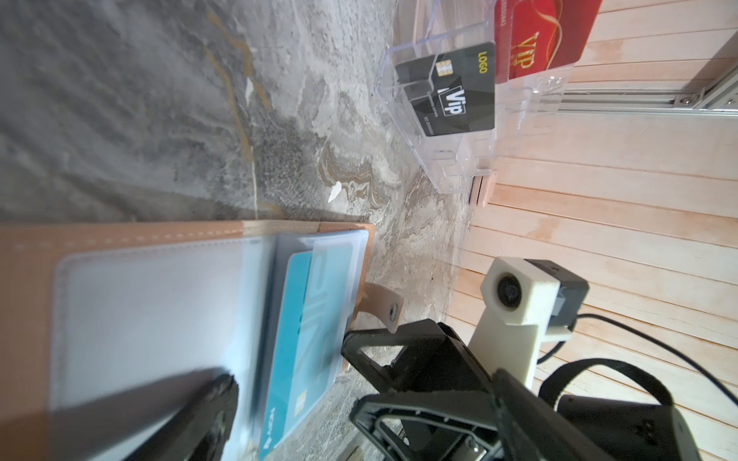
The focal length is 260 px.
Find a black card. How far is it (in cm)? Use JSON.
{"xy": [457, 109], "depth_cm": 18.3}
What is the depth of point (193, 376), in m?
0.089
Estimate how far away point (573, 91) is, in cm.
61.1
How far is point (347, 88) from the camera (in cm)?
12.6
